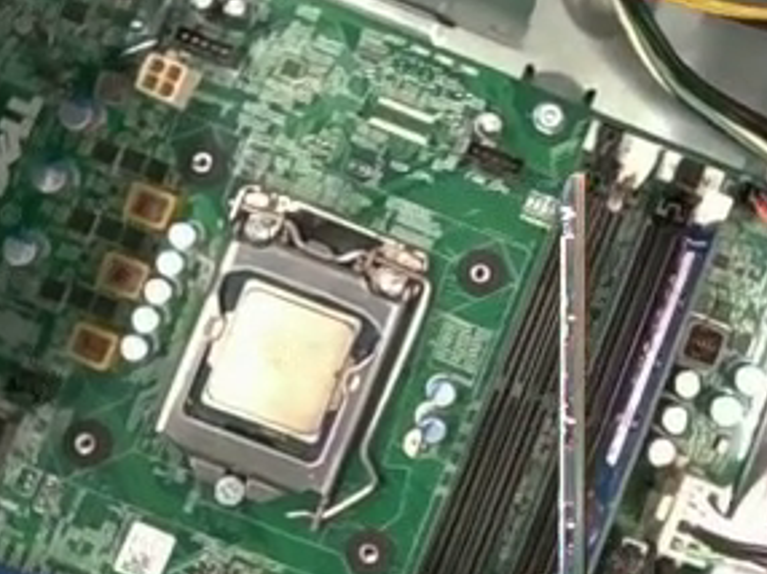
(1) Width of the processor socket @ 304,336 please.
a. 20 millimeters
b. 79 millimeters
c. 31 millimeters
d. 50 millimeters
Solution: d.
